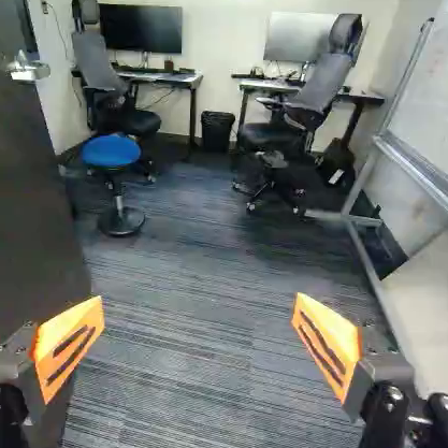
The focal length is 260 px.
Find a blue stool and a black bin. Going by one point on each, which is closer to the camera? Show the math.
Blue stool: at (107, 154), depth ~ 138.6 cm
Black bin: at (218, 124), depth ~ 276.9 cm
Comparison: 138.6 < 276.9
Closer: blue stool
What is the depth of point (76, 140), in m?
2.776
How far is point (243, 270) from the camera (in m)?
1.512
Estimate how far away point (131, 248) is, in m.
1.614
